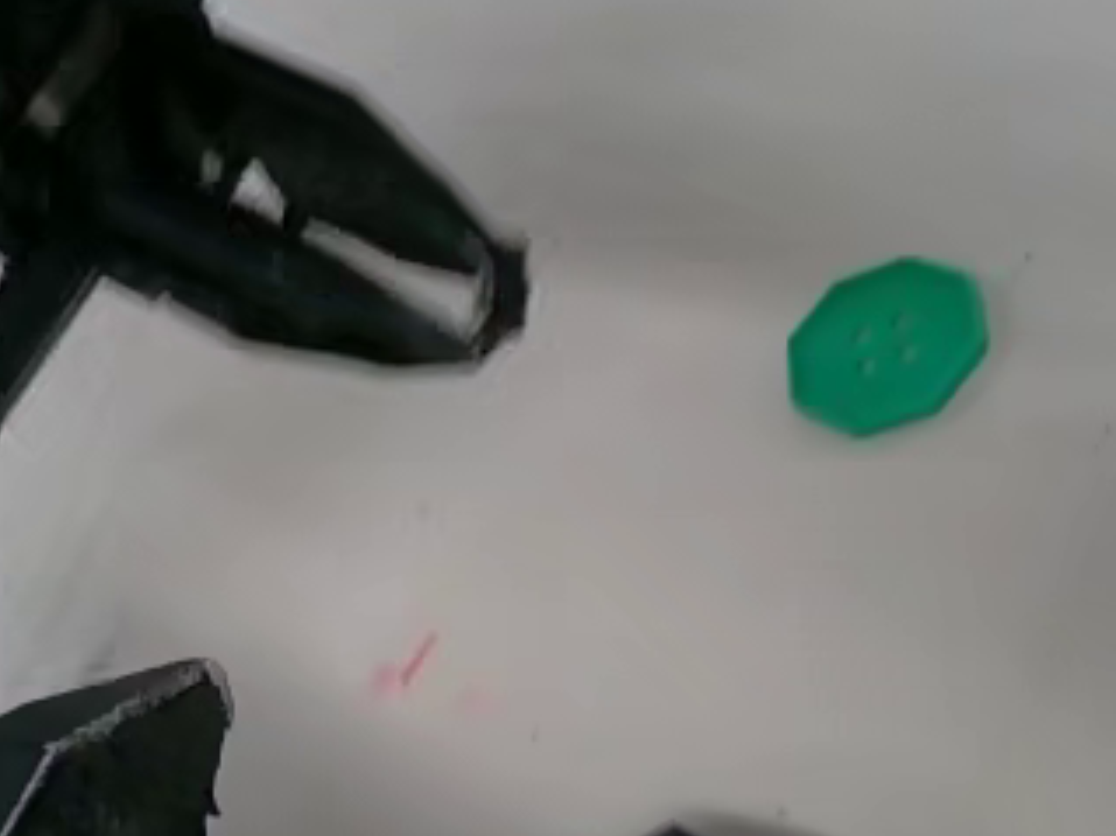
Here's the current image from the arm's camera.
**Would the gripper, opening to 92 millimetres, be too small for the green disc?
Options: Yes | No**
No

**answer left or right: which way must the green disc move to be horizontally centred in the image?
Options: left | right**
left

